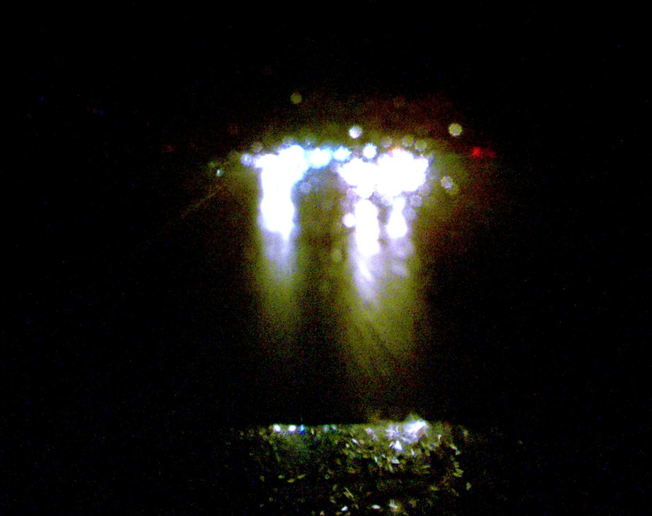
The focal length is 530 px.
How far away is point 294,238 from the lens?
9979 mm

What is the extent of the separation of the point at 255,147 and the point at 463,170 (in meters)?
51.5

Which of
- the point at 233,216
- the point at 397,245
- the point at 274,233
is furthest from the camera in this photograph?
the point at 233,216

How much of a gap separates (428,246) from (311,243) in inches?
79.5

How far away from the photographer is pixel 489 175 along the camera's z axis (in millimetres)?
26243

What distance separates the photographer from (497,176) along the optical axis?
82.2ft

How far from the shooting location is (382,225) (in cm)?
1216

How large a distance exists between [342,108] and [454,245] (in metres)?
7.52

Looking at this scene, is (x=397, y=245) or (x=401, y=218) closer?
(x=397, y=245)

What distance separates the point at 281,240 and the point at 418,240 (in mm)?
2616

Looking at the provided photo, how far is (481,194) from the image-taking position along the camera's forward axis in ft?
74.2

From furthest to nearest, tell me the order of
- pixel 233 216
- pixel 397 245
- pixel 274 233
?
pixel 233 216
pixel 274 233
pixel 397 245

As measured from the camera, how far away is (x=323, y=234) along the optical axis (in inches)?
416

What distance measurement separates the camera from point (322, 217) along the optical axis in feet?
42.5

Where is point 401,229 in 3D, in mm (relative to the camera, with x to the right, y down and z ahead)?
(1577, -608, 11570)

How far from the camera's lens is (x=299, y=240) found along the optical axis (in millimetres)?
9705

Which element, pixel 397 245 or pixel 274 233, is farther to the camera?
pixel 274 233

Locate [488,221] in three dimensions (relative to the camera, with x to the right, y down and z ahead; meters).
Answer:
(3.80, -0.87, 13.14)

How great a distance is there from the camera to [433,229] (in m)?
11.7

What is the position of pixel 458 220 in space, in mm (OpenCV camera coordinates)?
(3200, -922, 13470)

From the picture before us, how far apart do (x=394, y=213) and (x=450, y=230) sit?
10.4 feet

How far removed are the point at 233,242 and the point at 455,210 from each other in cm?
826
